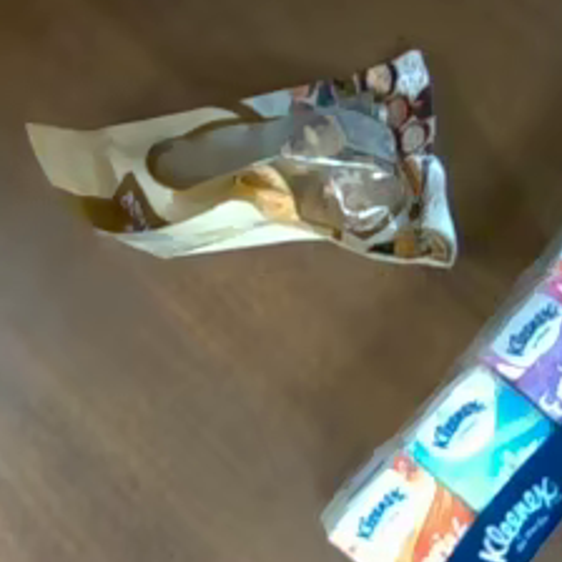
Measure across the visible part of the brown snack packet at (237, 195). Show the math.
Actual span ≈ 17.5 cm
Edges: (95, 224), (437, 156)
Span in pixels = √((437 - 95)² + (224 - 156)²) = 349 px
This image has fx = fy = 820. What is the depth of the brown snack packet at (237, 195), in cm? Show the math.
Depth = focal length × actual span / span in pixels = 820 × 17.5 / 349 = 41.1 cm
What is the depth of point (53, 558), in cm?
42.9
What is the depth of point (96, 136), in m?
0.46
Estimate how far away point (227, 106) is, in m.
0.46
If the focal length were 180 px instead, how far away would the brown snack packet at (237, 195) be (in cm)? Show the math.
Depth = focal length × actual span / span in pixels = 180 × 17.5 / 349 = 9.0 cm
